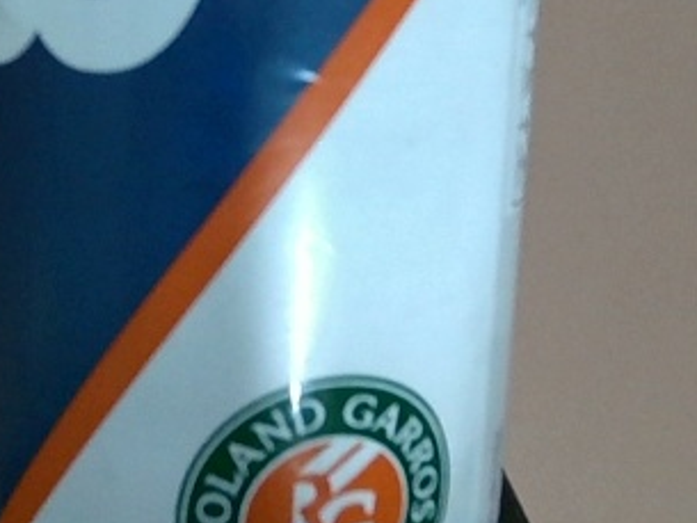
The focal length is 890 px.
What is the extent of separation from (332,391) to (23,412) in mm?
33

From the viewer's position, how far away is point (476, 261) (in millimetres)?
98

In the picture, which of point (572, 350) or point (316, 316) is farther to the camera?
point (572, 350)

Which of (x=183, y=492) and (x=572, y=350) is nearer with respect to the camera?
(x=183, y=492)

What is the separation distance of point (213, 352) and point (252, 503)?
1.7 cm

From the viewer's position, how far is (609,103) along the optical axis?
20.2 centimetres

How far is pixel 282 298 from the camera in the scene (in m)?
0.088

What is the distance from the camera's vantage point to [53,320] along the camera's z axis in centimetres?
9.0

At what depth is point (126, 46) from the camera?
0.081m

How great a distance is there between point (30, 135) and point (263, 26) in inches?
1.03

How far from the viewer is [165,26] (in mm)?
81

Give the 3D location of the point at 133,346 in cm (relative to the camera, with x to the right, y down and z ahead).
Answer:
(-2.2, 0.8, 8.9)

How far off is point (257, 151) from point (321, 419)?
29 mm

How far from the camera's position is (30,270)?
0.090 metres

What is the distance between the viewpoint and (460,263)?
0.315 ft

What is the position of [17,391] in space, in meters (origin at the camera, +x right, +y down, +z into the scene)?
(-0.036, 0.014, 0.094)

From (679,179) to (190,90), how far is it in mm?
162

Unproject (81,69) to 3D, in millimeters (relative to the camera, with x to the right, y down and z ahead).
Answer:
(-26, -19, 83)

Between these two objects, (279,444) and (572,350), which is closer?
(279,444)

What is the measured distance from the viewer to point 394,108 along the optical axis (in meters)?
0.087
